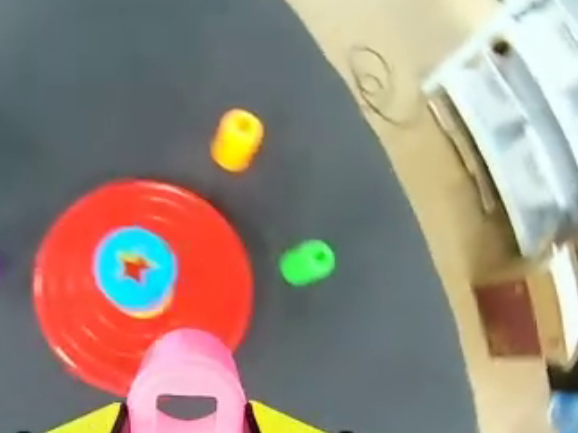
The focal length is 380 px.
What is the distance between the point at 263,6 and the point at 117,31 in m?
0.171

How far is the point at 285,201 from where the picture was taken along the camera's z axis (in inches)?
13.32

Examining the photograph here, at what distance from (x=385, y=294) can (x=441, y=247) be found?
1.135m

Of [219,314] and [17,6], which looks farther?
[17,6]

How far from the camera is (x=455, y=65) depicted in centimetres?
141.9

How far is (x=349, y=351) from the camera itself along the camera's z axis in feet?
1.050

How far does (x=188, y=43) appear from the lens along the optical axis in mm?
357

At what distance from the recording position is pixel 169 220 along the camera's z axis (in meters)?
0.279

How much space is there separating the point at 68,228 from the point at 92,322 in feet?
0.250

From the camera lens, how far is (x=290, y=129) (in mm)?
361

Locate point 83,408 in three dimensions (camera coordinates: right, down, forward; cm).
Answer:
(-15.7, 15.1, 23.7)

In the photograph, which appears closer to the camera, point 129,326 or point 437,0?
point 129,326

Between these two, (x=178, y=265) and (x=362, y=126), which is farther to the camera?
(x=362, y=126)

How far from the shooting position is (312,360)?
1.008 feet

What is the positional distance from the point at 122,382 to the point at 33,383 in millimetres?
83

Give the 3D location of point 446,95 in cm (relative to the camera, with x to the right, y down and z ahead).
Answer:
(72.7, -55.1, 154.8)

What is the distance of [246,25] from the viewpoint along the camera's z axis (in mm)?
385

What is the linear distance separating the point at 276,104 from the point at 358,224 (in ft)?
0.456

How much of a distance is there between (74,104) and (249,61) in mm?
179

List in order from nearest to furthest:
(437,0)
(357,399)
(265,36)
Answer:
(357,399) → (265,36) → (437,0)

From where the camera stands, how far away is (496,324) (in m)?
1.286

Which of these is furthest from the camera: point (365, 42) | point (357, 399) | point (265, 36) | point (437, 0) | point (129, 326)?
point (437, 0)

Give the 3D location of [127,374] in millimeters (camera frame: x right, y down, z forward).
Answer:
(-114, 114, 238)
